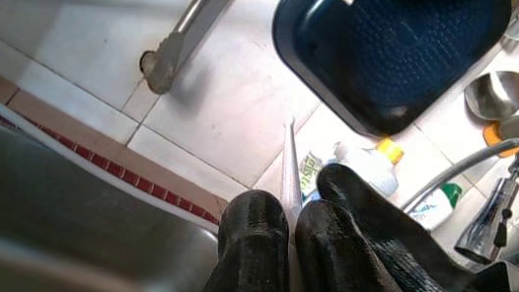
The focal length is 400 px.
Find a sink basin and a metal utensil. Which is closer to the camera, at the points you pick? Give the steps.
Sink basin: at (73, 279), depth ≈ 45.8 cm
Metal utensil: at (496, 94), depth ≈ 57.3 cm
Depths: 45.8 < 57.3
Closer: sink basin
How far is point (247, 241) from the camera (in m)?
0.073
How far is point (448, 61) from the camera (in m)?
0.508
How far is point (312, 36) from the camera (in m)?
0.462
